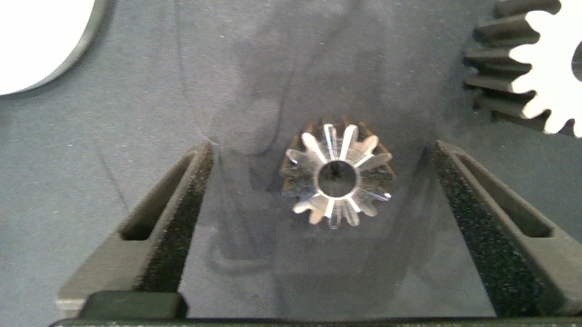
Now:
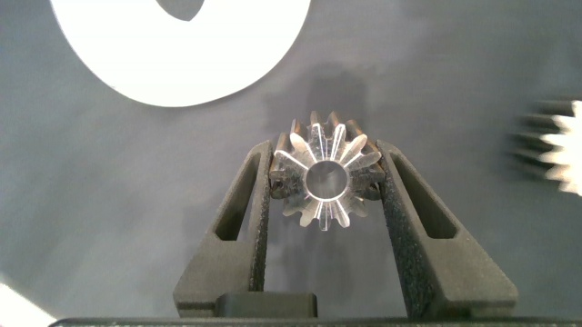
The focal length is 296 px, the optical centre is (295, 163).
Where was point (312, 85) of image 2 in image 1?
[178, 34]
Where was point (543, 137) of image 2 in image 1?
[510, 54]
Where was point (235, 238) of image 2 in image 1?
on the gripper
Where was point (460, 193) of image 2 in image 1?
[411, 152]
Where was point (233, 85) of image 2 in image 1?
[62, 52]
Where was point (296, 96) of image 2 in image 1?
[160, 54]
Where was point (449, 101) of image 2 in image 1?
[375, 23]
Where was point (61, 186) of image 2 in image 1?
out of view
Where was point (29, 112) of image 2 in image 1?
out of view
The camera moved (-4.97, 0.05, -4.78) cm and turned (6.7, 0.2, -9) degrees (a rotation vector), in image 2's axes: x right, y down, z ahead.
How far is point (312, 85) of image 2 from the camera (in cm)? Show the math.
In image 1: (178, 34)
Lens distortion: small
Without the rotation = (178, 34) rotated by (-6.7, -0.2, 9) degrees = (200, 57)
Parallax in x = 200 − 312 = -112 px
Pixels from centre = 200 − 295 = -95 px
Depth = (focal length × move right − pixels from centre × move ahead) ÷ parallax = (296 × (-4.97) − (-95) × (-4.78)) ÷ (-112) = (-1471.12 − 454.1) ÷ (-112) = -1925.22 ÷ (-112) = 17.2 cm
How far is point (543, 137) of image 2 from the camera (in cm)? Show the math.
In image 1: (510, 54)
Lens distortion: small
Without the rotation = (510, 54) rotated by (-6.7, -0.2, 9) degrees = (514, 125)
Parallax in x = 514 − 543 = -29 px
Pixels from centre = 514 − 295 = 219 px
Depth = (focal length × move right − pixels from centre × move ahead) ÷ parallax = (296 × (-4.97) − 219 × (-4.78)) ÷ (-29) = (-1471.12 − (-1046.82)) ÷ (-29) = -424.3 ÷ (-29) = 14.6 cm
